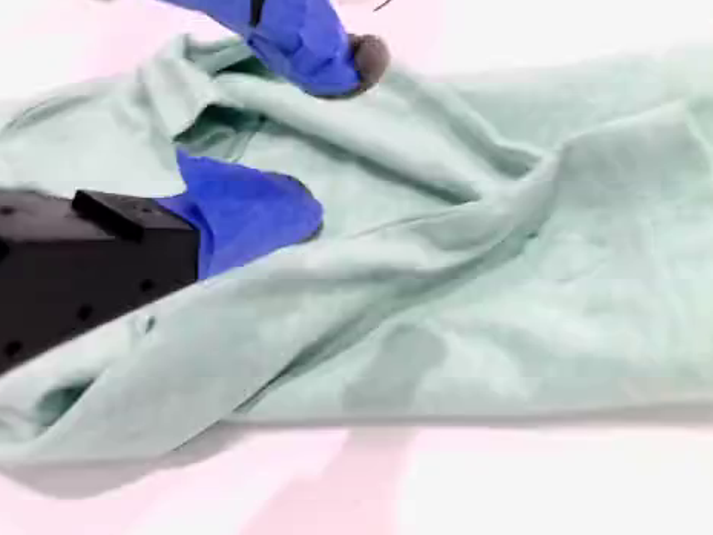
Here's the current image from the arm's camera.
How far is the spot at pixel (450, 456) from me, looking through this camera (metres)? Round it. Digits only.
0.17

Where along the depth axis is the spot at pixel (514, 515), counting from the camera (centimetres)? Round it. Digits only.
16

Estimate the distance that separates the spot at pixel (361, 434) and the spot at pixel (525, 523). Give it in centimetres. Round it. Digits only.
5

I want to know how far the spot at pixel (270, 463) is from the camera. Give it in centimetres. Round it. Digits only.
19

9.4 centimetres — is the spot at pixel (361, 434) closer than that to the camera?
No.

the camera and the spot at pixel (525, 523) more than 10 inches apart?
No.

